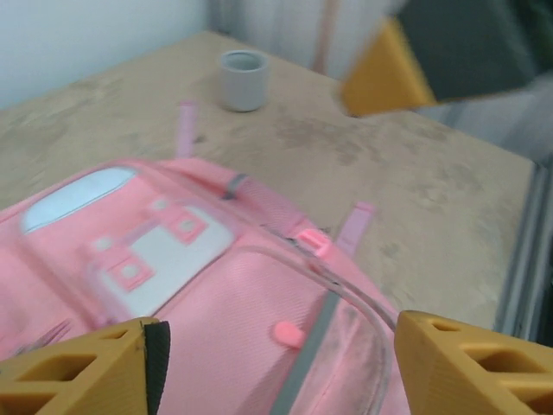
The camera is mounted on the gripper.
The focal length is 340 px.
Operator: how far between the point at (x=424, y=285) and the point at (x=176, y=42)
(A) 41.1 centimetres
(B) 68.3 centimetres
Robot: B
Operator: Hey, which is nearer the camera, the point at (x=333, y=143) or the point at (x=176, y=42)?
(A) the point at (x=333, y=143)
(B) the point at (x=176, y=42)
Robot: A
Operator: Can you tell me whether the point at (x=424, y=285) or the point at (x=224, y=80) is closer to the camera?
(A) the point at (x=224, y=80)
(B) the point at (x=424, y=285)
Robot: B
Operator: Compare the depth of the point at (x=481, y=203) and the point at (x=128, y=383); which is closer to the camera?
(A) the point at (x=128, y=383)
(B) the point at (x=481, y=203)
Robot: A
